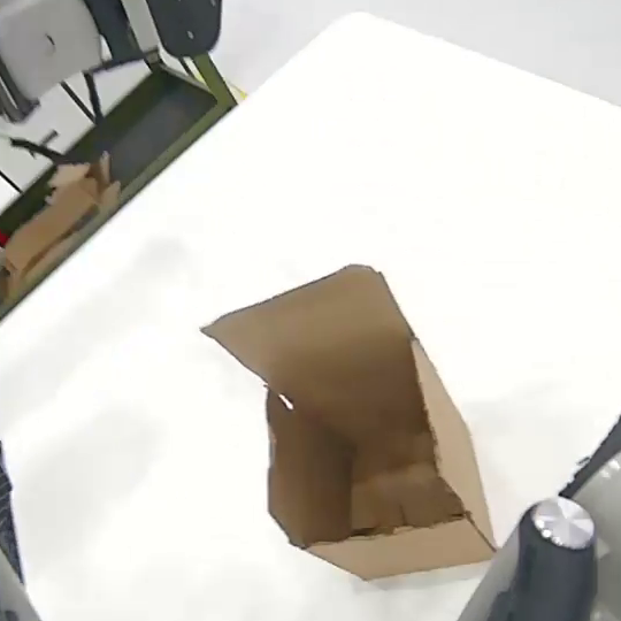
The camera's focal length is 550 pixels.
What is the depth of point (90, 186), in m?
1.017
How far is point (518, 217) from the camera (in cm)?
39.2
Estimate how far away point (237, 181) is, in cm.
57.2
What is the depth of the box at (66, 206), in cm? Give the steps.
True span ~ 27.2 cm
Edge pixels: (6, 267), (108, 165)
Span in pixels = sqrt((108 - 6)**2 + (267 - 165)**2) = 144 px
Depth = focal length * true span / span in pixels = 550 * 27.2 / 144 = 103.9 cm
